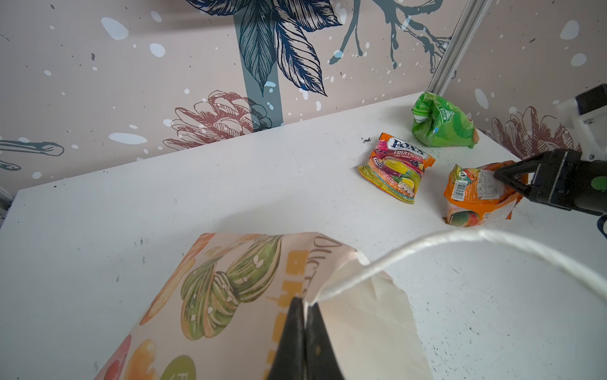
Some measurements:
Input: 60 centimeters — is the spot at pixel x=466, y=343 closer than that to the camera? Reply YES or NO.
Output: YES
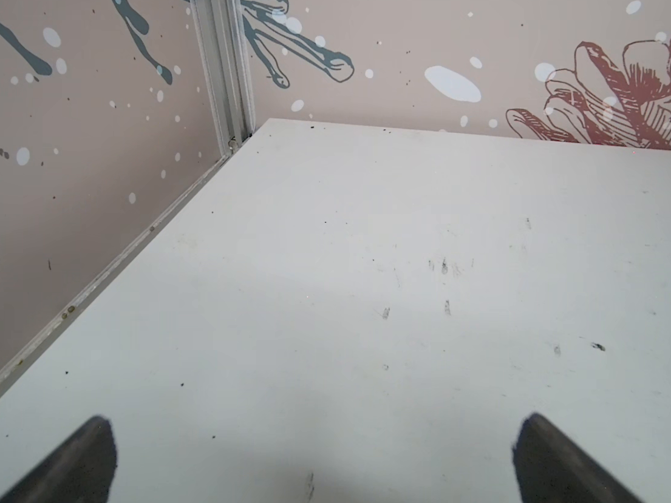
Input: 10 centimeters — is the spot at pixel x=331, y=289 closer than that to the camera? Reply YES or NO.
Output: NO
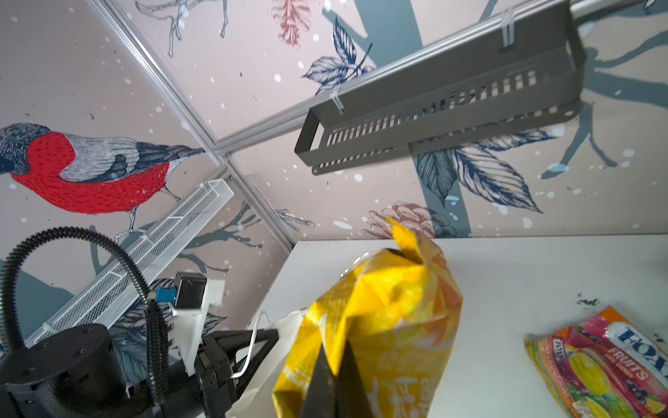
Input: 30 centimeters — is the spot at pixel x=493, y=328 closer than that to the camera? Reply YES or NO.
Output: NO
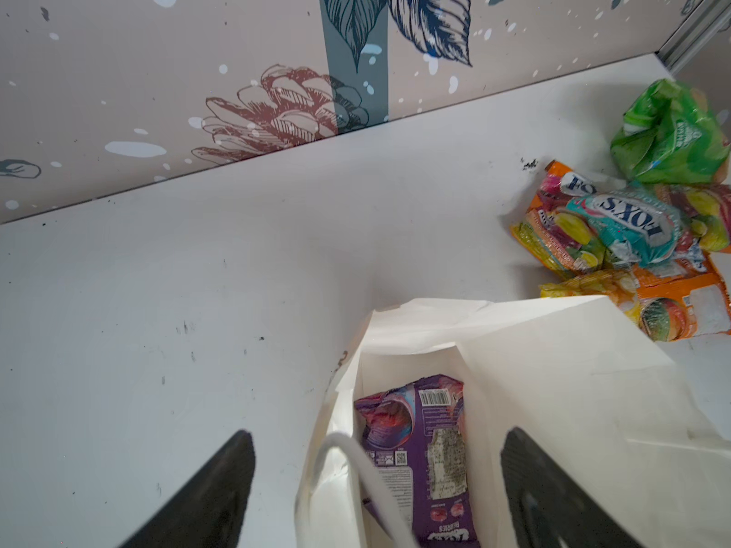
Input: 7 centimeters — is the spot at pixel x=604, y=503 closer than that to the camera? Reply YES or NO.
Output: NO
